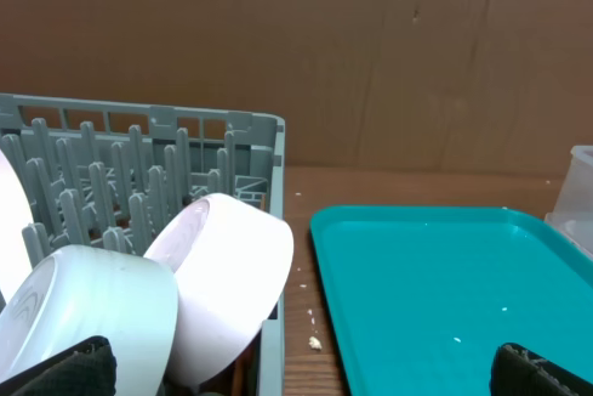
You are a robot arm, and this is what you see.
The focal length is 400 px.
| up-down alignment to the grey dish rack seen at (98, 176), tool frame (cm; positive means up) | -5 |
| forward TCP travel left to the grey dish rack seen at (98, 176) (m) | 0.26 |
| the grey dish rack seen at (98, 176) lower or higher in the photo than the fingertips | higher |
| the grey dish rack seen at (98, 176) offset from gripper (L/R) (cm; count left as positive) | 19 |
